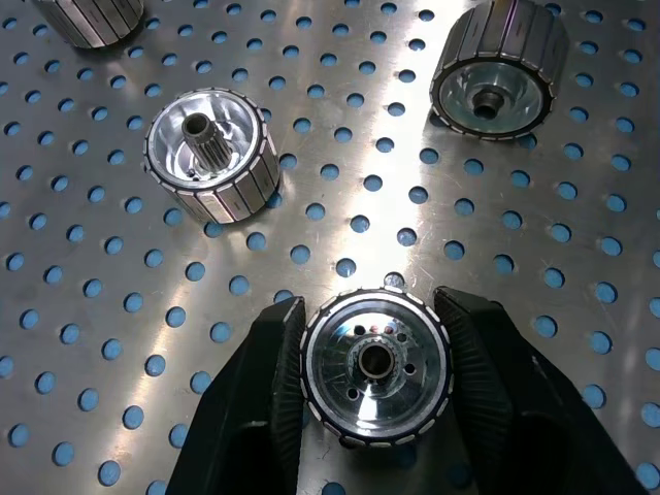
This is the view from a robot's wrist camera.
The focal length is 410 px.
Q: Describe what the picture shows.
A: A gripper's two fingers are on either side of a round metal part with ridged sides, with three similar parts further back on a metal surface full of round holes.
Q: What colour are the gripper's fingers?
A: Black.
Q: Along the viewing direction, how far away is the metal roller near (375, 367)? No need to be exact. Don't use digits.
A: nine centimetres
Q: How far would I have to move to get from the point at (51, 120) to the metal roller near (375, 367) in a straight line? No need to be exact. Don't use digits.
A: sixteen centimetres
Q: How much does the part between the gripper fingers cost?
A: The photo can't tell me what that part costs.
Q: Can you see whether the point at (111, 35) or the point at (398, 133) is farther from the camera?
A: the point at (111, 35)
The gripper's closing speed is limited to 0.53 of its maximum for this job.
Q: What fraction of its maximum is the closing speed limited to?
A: 0.53 of maximum.
